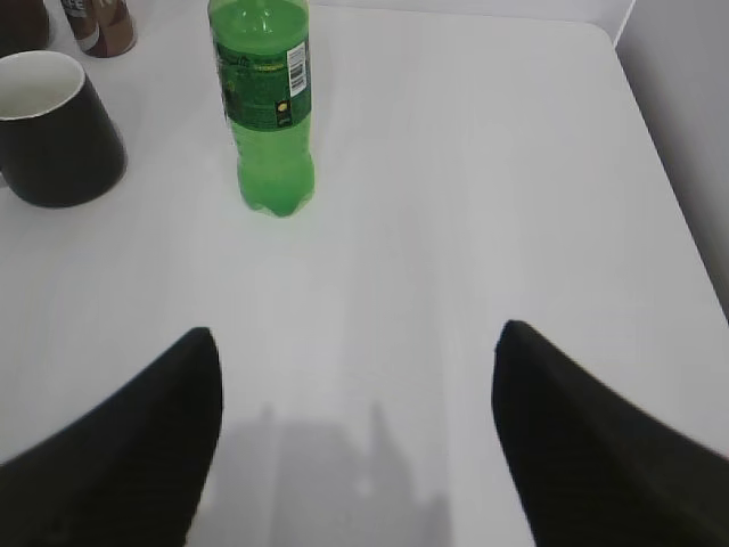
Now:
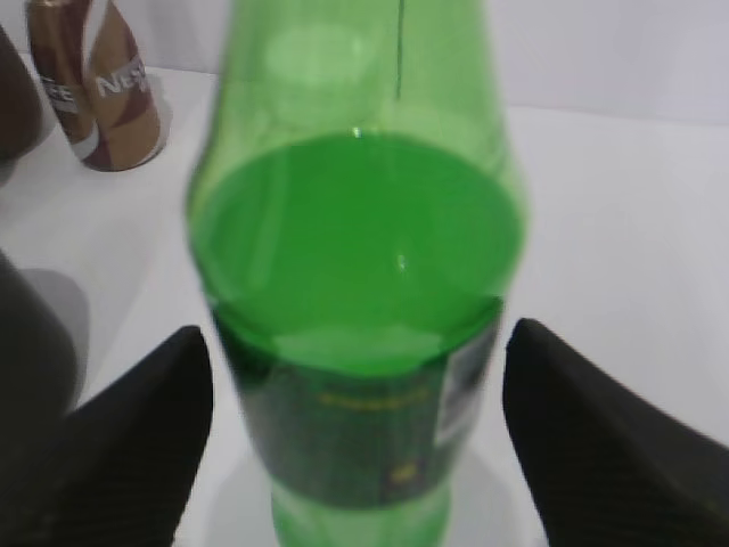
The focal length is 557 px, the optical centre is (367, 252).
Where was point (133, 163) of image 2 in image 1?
[120, 51]
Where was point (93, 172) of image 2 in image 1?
[94, 58]
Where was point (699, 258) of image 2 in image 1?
[443, 84]
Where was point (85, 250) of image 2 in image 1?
[105, 98]
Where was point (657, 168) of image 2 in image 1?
[430, 42]
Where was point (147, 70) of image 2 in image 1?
out of view
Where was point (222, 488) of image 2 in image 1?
[210, 186]
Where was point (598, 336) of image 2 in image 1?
[387, 120]
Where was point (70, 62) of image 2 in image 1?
out of view
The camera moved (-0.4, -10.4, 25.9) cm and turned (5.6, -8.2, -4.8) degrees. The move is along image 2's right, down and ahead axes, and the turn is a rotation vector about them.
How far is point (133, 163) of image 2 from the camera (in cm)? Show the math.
In image 1: (120, 51)
Lens distortion: small
With the camera's turn undone = (120, 51) rotated by (-5.6, 8.2, 4.8) degrees = (230, 104)
Parallax in x = 230 - 133 = 97 px
Pixels from centre = 230 - 367 = -137 px
Depth = (focal length * move right - pixels from centre * move ahead) / parallax = (557 * (-0.4) - (-137) * 25.9) / 97 = (-222.8 - (-3548.3)) / 97 = 3325.5 / 97 = 34.3 cm
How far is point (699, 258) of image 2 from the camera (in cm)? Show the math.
In image 1: (443, 84)
Lens distortion: small
With the camera's turn undone = (443, 84) rotated by (-5.6, 8.2, 4.8) degrees = (535, 148)
Parallax in x = 535 - 699 = -164 px
Pixels from centre = 535 - 367 = 168 px
Depth = (focal length * move right - pixels from centre * move ahead) / parallax = (557 * (-0.4) - 168 * 25.9) / (-164) = (-222.8 - 4351.2) / (-164) = -4574 / (-164) = 27.9 cm
